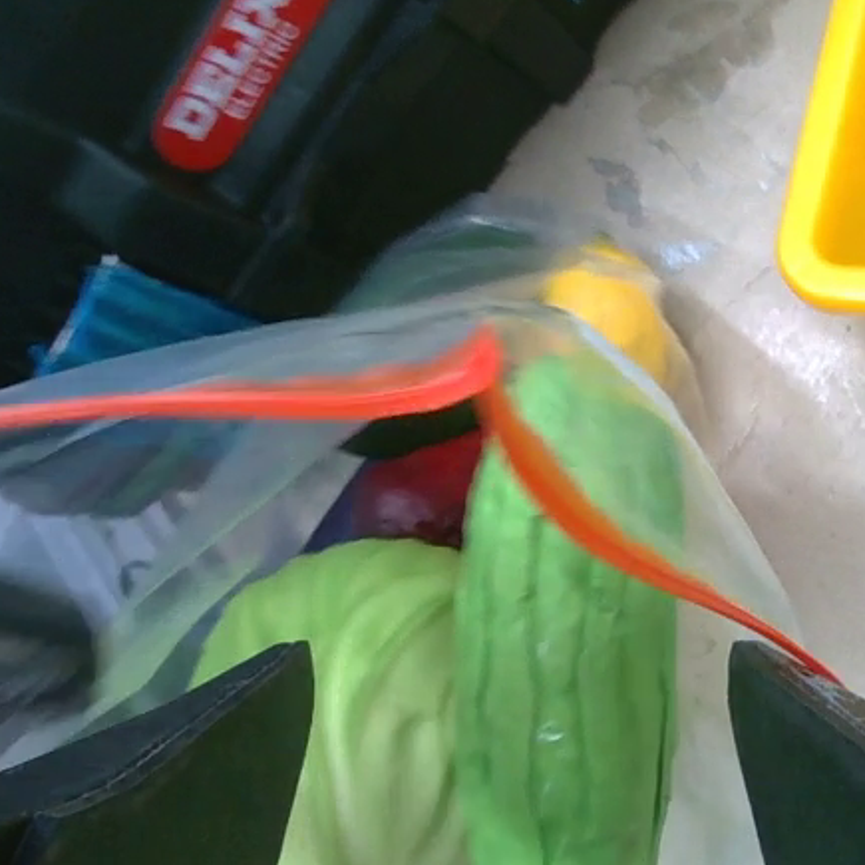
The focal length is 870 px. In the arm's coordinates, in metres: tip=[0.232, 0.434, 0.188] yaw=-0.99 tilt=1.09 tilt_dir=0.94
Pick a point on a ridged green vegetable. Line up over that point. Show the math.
Ridged green vegetable: pixel (563, 655)
Spot straight below the gripper: (548, 658)
Error right in the picture ≈ 0.002 m
Error up in the picture ≈ 0.000 m
Picture right, in the arm's axes = (cos(yaw), sin(yaw)) = (cos(-0.99), sin(-0.99)) = (0.549, -0.836)
Picture up, in the arm's axes = (-sin(yaw), cos(yaw)) = (0.836, 0.549)
Move = error right * picture right + error up * picture up = 0.002 * (0.549, -0.836) + 0.000 * (0.836, 0.549) = (0.001, -0.002) m
New position = tip + move = (0.232, 0.434) + (0.001, -0.002) = (0.233, 0.432) m
Length of the move = sqrt(0.001^2 + (-0.002)^2) = 0.002 m
Lined up already (within 0.02 m)? 0.002 < 0.02, so yes
